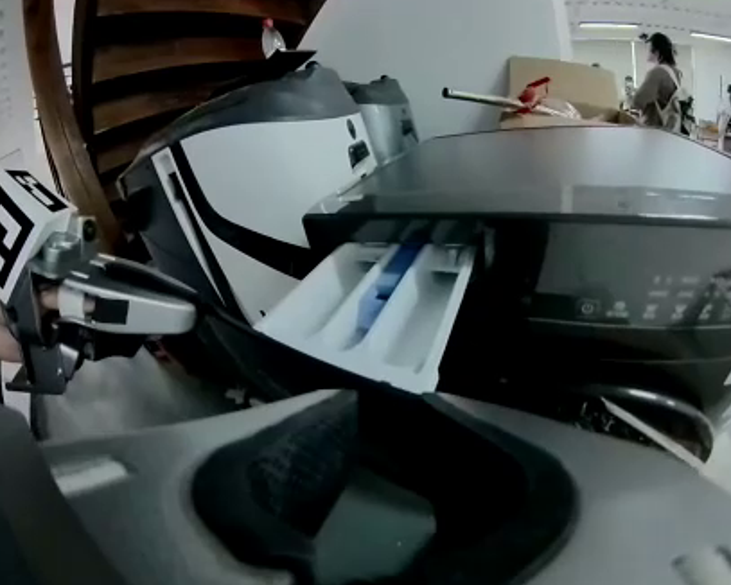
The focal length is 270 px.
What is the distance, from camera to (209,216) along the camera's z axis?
54.3 cm

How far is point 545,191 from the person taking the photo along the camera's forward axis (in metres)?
0.190

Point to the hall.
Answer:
(658, 70)

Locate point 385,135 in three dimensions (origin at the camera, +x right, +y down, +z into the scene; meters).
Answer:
(0.077, -0.671, 1.035)

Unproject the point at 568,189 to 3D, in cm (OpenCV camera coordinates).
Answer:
(17.8, -8.7, 18.9)

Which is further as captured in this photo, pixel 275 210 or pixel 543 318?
pixel 275 210

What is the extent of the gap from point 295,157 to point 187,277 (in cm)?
46.5

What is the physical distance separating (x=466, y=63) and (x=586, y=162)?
56.34 inches

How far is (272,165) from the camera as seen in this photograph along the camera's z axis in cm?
47.5

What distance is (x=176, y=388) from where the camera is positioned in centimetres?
146.1

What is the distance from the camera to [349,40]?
1201 millimetres

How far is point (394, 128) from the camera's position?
3.448 ft

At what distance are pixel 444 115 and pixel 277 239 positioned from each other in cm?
136.8

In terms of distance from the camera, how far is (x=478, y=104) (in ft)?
4.003

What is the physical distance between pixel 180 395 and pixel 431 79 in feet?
7.649

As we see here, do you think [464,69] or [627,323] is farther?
[464,69]

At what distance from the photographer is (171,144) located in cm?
45.9

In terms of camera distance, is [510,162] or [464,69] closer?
[510,162]
